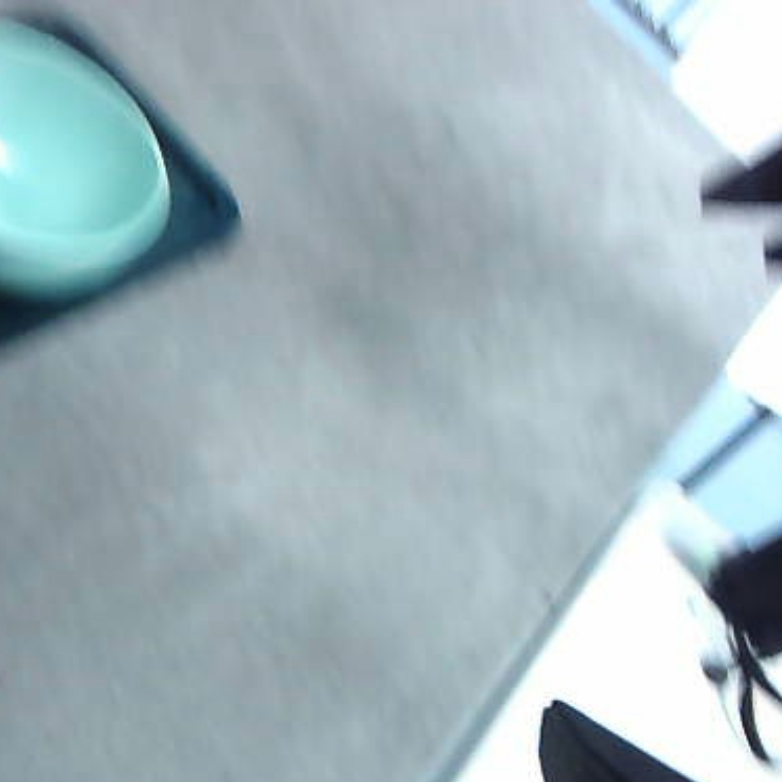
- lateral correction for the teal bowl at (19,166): left
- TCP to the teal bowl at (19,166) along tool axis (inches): 14.3
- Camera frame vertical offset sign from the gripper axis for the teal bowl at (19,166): up
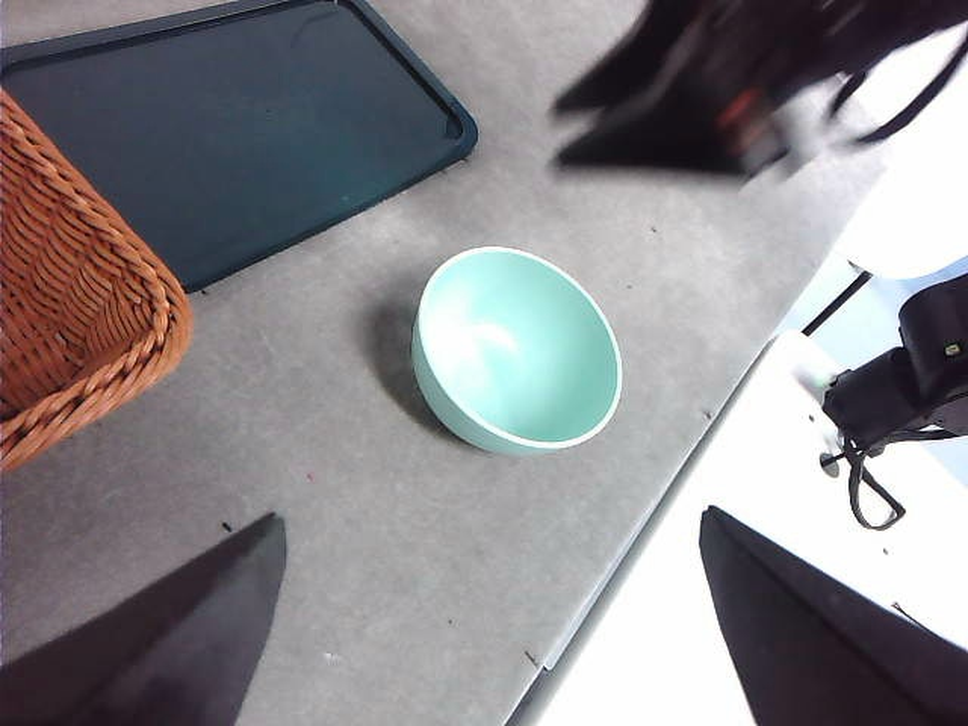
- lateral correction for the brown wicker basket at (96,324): left
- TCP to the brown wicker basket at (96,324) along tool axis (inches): 6.9
